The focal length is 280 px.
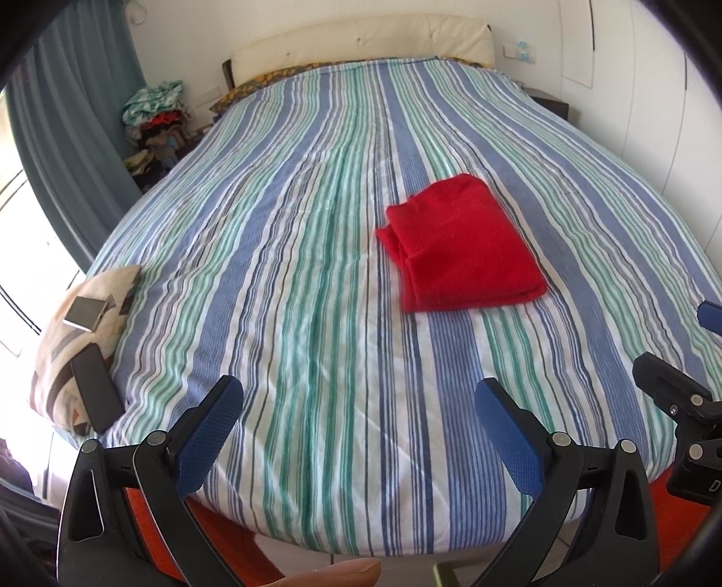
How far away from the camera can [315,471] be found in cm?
22.9

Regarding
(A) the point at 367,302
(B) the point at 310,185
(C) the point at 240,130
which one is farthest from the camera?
(C) the point at 240,130

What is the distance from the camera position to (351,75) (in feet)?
3.73

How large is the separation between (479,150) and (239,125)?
3.700 feet

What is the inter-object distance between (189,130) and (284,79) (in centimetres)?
95.5

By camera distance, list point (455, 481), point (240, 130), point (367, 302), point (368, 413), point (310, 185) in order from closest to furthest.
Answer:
point (455, 481), point (368, 413), point (367, 302), point (310, 185), point (240, 130)

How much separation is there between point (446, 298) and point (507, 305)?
8.3 centimetres

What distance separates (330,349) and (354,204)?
28.9cm

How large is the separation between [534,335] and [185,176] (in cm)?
115.9

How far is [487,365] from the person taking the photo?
0.27 meters

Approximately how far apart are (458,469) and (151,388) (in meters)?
0.40

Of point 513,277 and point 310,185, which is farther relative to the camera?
point 310,185

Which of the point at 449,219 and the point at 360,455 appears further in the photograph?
the point at 449,219

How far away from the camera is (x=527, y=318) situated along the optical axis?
28.8 centimetres

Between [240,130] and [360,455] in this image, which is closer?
[360,455]

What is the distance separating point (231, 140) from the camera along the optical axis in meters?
1.02

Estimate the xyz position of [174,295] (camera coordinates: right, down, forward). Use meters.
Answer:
(-0.324, -0.009, 0.426)

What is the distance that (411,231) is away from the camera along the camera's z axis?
0.37 metres

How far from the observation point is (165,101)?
1.19 metres

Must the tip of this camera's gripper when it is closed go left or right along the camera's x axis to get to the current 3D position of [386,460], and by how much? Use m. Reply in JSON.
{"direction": "right", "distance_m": 0.029}

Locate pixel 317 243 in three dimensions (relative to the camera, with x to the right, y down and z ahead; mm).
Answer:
(-61, -90, 435)

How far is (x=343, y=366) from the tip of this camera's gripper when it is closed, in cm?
17.6

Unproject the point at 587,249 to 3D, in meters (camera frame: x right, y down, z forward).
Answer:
(0.378, -0.082, 0.332)

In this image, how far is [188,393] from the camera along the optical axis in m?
0.30

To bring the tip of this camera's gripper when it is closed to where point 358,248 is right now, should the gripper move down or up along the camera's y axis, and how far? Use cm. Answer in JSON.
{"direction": "up", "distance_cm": 11.2}

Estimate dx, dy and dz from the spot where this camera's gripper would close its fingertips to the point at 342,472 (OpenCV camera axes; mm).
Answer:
(-12, 127, 95)

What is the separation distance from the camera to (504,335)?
0.28 metres
